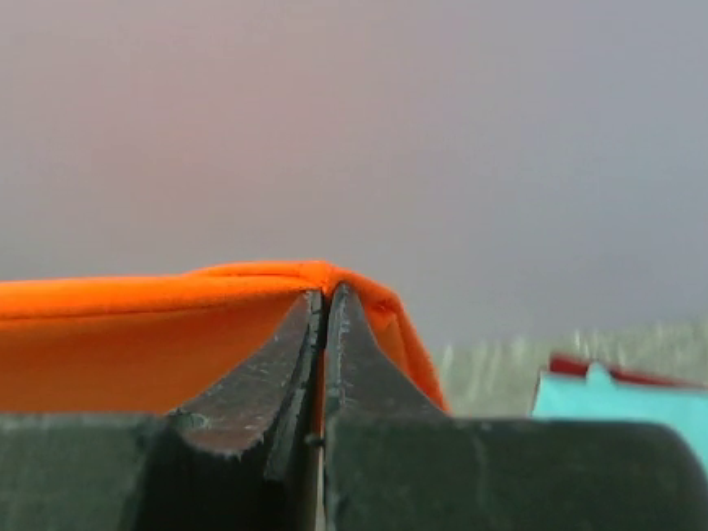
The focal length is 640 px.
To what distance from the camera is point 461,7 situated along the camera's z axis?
0.571m

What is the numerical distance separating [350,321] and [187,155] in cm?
61.9

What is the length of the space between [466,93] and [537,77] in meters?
0.070

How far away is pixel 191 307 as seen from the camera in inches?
5.74

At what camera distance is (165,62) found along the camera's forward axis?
24.76 inches

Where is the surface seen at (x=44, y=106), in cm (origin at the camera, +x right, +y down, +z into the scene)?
(-33.2, -17.0, 67.2)

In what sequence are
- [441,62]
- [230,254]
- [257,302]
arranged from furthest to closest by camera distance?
[230,254] → [441,62] → [257,302]

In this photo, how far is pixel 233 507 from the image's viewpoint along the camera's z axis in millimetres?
53

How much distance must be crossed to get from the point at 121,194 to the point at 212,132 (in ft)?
0.486

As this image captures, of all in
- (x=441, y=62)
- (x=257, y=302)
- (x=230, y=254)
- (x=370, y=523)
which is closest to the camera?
(x=370, y=523)

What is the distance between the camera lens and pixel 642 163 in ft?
2.171

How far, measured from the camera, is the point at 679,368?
73.9 cm

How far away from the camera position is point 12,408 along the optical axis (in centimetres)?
16.1

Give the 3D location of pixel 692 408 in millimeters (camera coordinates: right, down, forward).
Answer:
(313, 131, 598)

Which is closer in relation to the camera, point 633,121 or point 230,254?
point 633,121

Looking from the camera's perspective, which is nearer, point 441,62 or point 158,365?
point 158,365

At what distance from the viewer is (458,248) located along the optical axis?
2.469 ft

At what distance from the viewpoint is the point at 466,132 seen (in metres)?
0.655

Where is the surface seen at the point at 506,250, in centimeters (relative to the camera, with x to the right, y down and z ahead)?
(17.8, -1.9, 74.7)

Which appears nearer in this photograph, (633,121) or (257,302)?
(257,302)

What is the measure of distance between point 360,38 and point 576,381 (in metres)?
0.404

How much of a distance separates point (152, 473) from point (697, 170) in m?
0.735

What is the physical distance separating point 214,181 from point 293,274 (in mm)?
594
